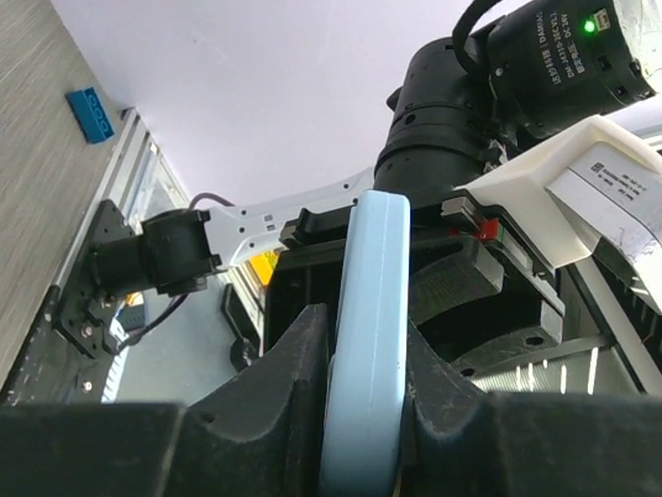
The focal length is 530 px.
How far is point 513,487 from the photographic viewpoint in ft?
0.099

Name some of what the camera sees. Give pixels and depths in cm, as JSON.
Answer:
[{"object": "blue phone case", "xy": [373, 283], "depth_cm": 10.1}]

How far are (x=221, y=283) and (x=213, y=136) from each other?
0.906 feet

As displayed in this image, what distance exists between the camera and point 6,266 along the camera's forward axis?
1.593ft

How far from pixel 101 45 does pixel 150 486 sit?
2.732ft

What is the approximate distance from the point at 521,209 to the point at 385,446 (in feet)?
0.411

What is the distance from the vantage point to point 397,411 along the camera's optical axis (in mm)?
74

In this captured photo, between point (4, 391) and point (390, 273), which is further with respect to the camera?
point (4, 391)

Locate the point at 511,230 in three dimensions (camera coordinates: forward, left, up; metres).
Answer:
(0.187, -0.065, 0.006)

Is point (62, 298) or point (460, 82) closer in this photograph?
point (460, 82)

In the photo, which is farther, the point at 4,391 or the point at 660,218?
the point at 4,391

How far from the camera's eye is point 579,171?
165 mm

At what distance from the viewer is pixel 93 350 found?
562 millimetres

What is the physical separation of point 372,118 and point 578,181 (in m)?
0.712

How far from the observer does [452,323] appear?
210 millimetres

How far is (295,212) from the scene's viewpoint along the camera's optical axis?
557mm

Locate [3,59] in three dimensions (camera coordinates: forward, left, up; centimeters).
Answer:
(55.3, 33.1, 19.1)

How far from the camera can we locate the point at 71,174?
61.9 cm
